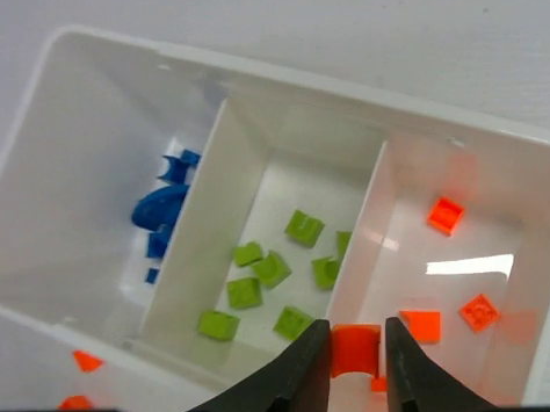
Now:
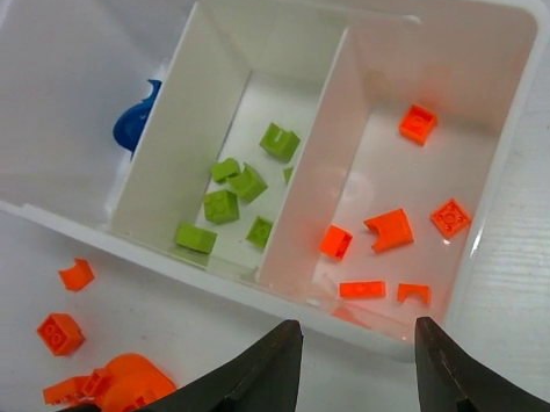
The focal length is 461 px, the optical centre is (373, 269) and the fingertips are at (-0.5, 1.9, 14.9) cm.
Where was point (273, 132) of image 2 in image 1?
[298, 219]
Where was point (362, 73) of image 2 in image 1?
[393, 169]
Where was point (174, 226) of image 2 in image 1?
[197, 314]
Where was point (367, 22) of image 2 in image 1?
[405, 135]
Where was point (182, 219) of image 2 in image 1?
[205, 307]
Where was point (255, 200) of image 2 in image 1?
[279, 285]
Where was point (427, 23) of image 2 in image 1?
[470, 147]
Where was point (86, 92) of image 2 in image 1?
[100, 175]
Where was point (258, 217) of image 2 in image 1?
[285, 307]
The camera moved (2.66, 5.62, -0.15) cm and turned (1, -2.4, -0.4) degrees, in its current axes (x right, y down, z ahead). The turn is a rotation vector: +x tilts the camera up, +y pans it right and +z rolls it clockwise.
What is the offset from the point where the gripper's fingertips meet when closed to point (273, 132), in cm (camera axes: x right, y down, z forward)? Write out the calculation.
Match in image 1: (298, 219)
Lens distortion: small
With the camera's turn undone = (298, 219) rotated by (-1, 2.4, 0.4) degrees = (318, 227)
Parallax in y = 227 - 132 = 95 px
Pixels from centre = 227 - 269 = -42 px
Depth = (focal length × move down - pixels from centre × move ahead) / parallax = (461 × 5.62 - (-42) × (-0.15)) / 95 = (2590.82 - 6.3) / 95 = 2584.52 / 95 = 27.2 cm
Right of the camera = (x - centre x) × depth / focal length = (273 - 373) × 27.2 / 461 = -5.9 cm
Down from the camera = (y - centre y) × depth / focal length = (132 - 269) × 27.2 / 461 = -8.1 cm
From the fingertips = (right, down, depth) - fingertips = (-5.9, -8.1, 27.2) - (-0.5, 1.9, 14.9) = (-5.4, -10.0, 12.3) cm
Between the fingers? no
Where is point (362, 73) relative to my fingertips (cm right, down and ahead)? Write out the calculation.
Match in image 1: (393, 169)
Lens distortion: small
With the camera's turn undone = (393, 169) rotated by (-1, 2.4, 0.4) degrees = (413, 177)
Parallax in y = 177 - 73 = 104 px
Pixels from centre = 177 - 269 = -92 px
Depth = (focal length × move down - pixels from centre × move ahead) / parallax = (461 × 5.62 - (-92) × (-0.15)) / 104 = (2590.82 - 13.8) / 104 = 2577.02 / 104 = 24.8 cm
Right of the camera = (x - centre x) × depth / focal length = (362 - 373) × 24.8 / 461 = -0.6 cm
Down from the camera = (y - centre y) × depth / focal length = (73 - 269) × 24.8 / 461 = -10.5 cm
From the fingertips = (right, down, depth) - fingertips = (-0.6, -10.5, 24.8) - (-0.5, 1.9, 14.9) = (-0.1, -12.4, 9.9) cm
Between the fingers? no
